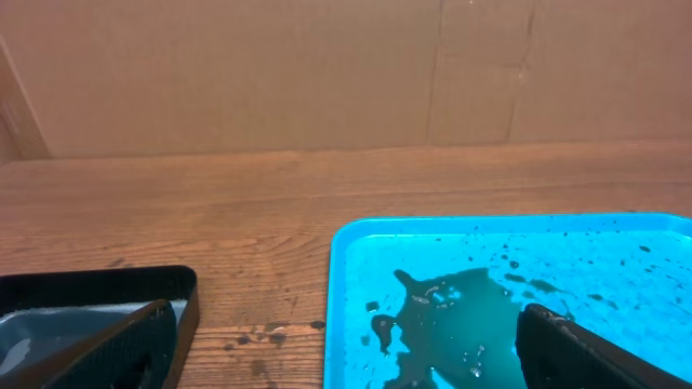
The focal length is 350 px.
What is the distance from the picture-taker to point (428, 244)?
378 mm

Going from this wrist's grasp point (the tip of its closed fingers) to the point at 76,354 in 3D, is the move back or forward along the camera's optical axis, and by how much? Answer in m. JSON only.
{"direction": "back", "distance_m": 0.032}

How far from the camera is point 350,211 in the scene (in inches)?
17.53

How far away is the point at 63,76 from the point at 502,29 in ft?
2.25

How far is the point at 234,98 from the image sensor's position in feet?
1.88

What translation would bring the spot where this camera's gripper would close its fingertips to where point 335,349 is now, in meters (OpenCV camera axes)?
(-0.008, 0.080, 0.164)

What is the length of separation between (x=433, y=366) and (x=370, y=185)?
28.7cm

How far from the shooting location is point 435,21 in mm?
521

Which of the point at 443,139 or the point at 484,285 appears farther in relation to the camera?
the point at 443,139

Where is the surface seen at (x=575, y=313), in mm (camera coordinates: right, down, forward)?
(193, 100, 293)

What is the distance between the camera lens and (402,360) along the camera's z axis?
0.26 m

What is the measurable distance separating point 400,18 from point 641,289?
17.50 inches

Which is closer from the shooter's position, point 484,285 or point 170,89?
point 484,285

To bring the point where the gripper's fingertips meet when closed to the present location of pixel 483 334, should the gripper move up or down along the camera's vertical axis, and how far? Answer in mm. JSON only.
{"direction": "down", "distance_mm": 77}

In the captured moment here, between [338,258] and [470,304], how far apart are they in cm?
12.8

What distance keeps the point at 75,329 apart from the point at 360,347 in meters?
0.24

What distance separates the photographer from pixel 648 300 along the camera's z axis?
1.000 feet

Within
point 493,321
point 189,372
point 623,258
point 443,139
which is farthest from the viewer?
point 443,139

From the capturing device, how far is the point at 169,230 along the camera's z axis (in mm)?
416

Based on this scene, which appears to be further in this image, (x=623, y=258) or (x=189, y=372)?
(x=623, y=258)

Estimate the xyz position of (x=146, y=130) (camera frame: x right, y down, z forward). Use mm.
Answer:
(-342, -112, 594)

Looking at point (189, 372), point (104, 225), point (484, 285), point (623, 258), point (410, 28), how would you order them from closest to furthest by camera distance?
point (189, 372)
point (484, 285)
point (623, 258)
point (104, 225)
point (410, 28)

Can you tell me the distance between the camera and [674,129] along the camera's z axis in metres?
0.62

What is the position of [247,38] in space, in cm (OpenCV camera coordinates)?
(-15.2, -23.8, 52.8)

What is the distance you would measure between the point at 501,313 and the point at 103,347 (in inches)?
11.72

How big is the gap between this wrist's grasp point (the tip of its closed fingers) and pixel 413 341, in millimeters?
203

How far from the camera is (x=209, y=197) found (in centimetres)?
48.3
